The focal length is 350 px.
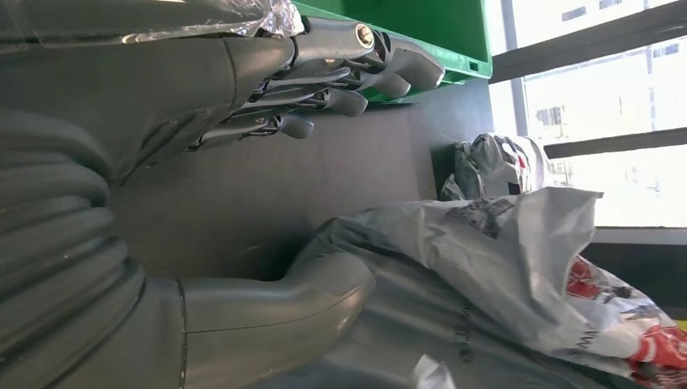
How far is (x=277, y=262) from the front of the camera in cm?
23.6

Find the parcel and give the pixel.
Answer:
(502, 259)

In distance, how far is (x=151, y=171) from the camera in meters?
0.181

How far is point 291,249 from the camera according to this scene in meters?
0.246
